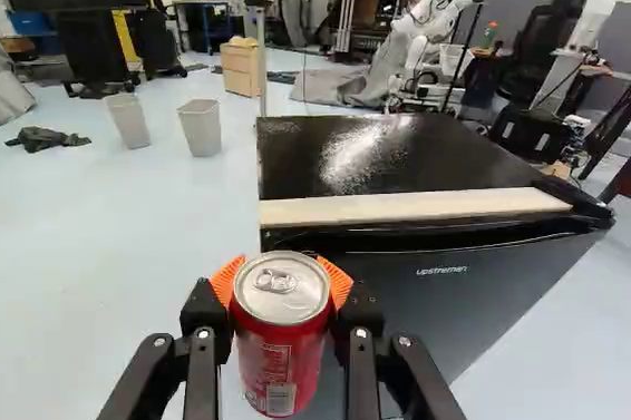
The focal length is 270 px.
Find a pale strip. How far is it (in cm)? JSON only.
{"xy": [408, 207], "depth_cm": 35.8}
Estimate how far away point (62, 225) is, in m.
1.521
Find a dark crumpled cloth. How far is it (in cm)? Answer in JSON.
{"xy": [49, 138], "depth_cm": 229.2}
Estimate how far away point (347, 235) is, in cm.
33.3
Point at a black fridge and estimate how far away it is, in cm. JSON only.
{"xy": [437, 308], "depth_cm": 42.0}
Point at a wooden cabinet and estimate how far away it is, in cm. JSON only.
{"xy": [242, 70], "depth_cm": 335.2}
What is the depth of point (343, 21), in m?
4.737
